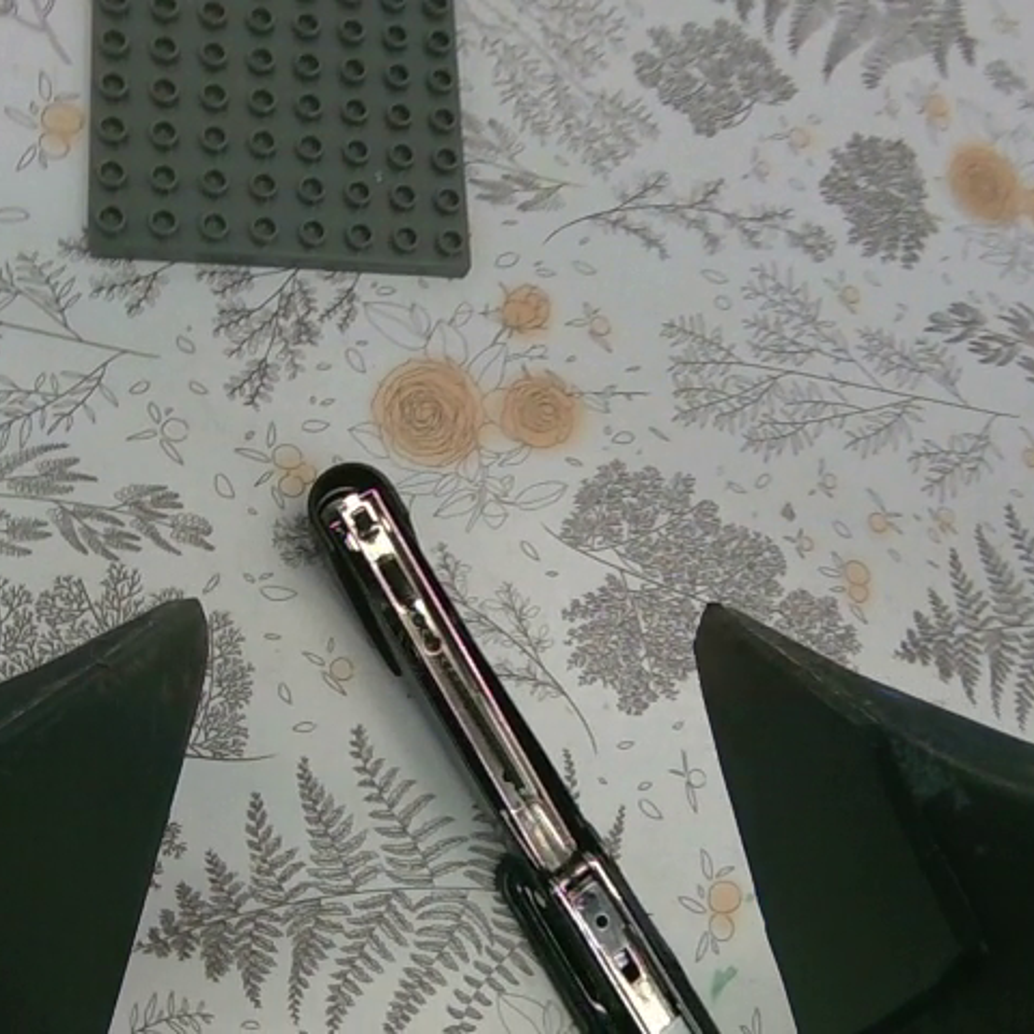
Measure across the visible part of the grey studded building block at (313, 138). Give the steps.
Real size ~ 12.5 cm
Edges: (91, 138), (459, 138)
Size in pixels = 459 - 91 = 368 px
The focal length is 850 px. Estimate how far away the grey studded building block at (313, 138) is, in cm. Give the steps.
Depth = focal length * real size / size in pixels = 850 * 12.5 / 368 = 28.9 cm
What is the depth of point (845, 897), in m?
0.10
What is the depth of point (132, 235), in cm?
27.2
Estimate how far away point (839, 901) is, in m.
0.10
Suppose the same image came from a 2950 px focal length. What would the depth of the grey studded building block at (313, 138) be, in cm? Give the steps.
Depth = focal length * real size / size in pixels = 2950 * 12.5 / 368 = 100.2 cm
